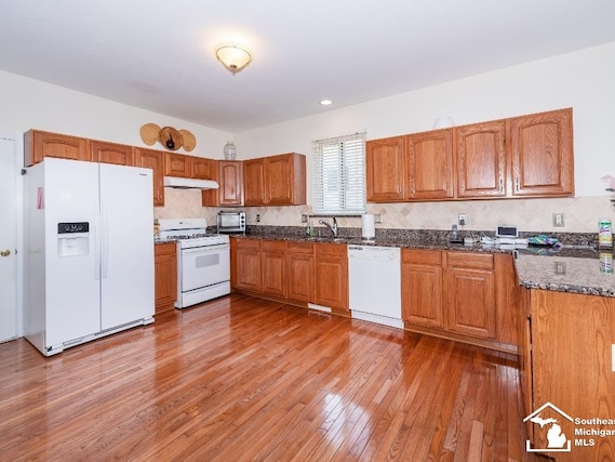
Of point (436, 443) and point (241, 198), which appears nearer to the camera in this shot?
point (436, 443)

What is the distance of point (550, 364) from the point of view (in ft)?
4.69

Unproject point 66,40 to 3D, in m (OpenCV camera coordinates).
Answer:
(-1.97, -1.55, 2.48)

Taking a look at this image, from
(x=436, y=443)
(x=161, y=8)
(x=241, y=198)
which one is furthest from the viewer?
(x=241, y=198)

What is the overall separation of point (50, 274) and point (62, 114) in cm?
189

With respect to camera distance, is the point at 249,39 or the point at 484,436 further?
the point at 249,39

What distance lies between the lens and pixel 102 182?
10.0ft

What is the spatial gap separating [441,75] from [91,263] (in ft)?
13.3

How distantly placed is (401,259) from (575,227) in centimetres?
156

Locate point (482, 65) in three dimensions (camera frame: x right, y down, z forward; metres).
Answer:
(1.74, -1.64, 3.04)

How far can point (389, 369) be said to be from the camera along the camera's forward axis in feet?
7.87

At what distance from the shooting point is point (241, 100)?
3833 millimetres

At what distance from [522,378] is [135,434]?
2338 millimetres

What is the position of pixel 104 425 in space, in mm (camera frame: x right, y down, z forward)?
(-1197, 1146, 1794)

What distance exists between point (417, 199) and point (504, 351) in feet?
5.30

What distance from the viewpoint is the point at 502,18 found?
2.31 m

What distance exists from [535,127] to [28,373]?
4.67m

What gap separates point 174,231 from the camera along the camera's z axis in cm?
440

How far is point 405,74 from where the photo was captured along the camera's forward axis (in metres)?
3.21

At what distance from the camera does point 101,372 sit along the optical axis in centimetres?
241

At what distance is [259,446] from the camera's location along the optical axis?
1623mm

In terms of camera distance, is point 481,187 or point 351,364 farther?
point 481,187

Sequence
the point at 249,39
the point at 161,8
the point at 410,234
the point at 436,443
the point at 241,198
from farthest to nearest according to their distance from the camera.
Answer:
the point at 241,198, the point at 410,234, the point at 249,39, the point at 161,8, the point at 436,443
